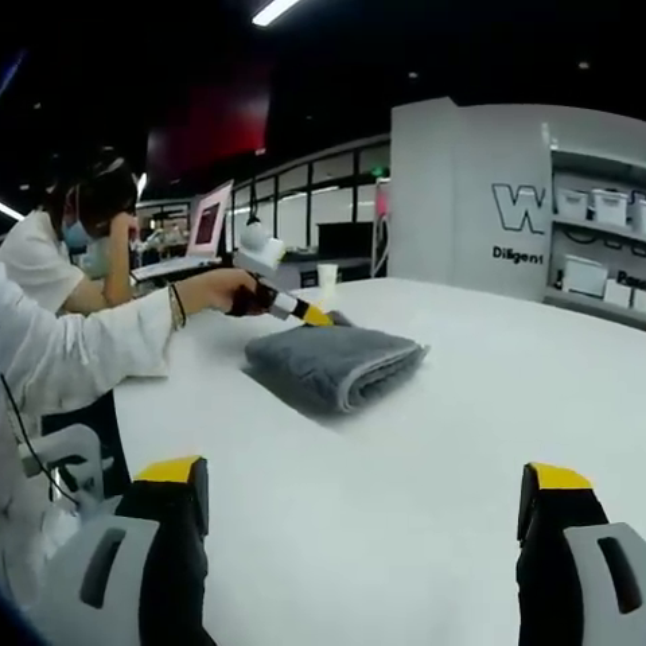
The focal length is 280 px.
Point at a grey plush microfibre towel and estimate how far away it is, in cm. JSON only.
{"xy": [338, 366], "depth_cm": 29.6}
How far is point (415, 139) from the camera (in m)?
2.460
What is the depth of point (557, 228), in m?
1.971
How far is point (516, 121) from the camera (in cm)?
187.9
